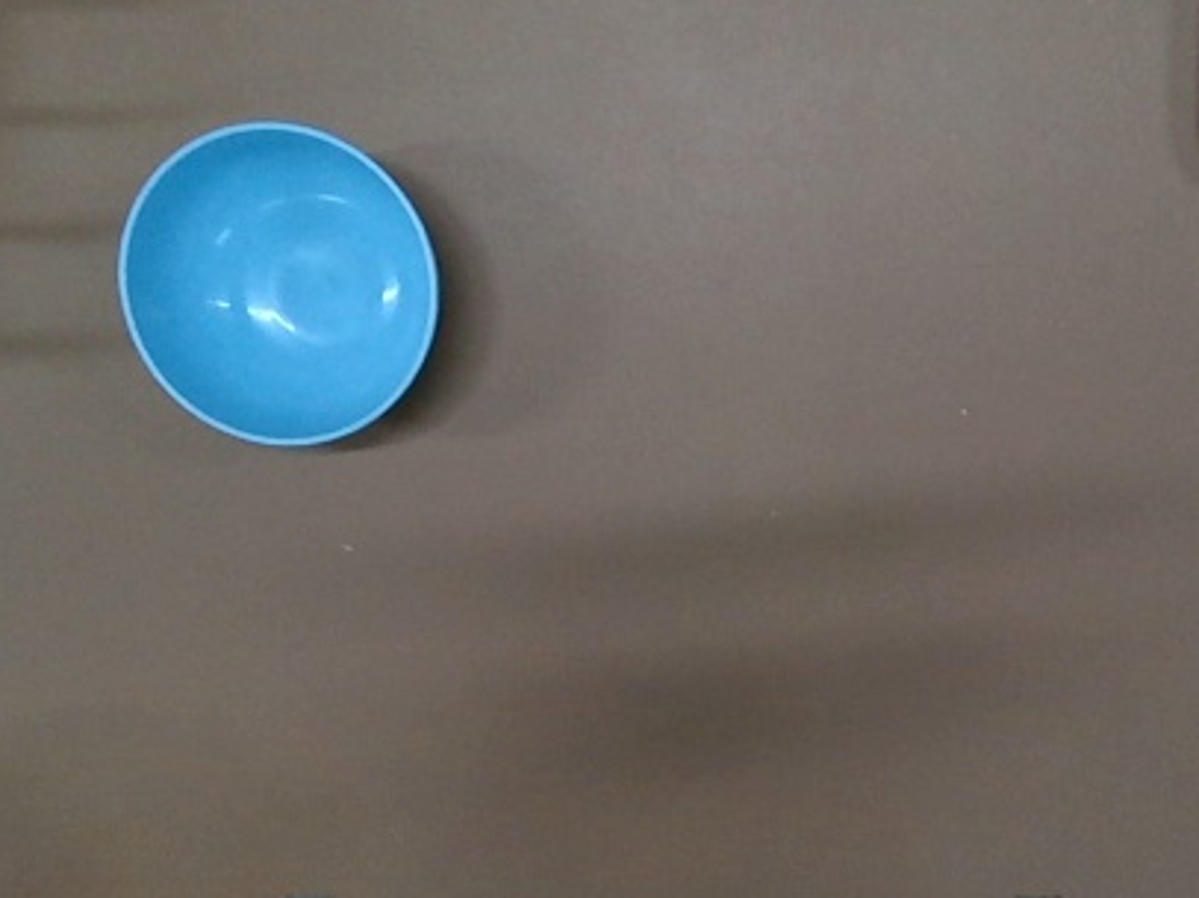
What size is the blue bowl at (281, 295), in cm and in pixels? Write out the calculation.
Actual size ~ 13.4 cm
Opposite edges: (279, 125), (279, 443)
Apparent size = 443 - 125 = 318 px
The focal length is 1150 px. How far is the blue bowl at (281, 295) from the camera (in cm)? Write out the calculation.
Distance = focal length * actual size / apparent size = 1150 * 13.4 / 318 = 48.5 cm
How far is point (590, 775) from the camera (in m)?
0.57
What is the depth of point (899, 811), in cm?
57.2
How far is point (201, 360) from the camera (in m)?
0.50
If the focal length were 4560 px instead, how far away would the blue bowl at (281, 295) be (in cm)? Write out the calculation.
Distance = focal length * actual size / apparent size = 4560 * 13.4 / 318 = 192.2 cm
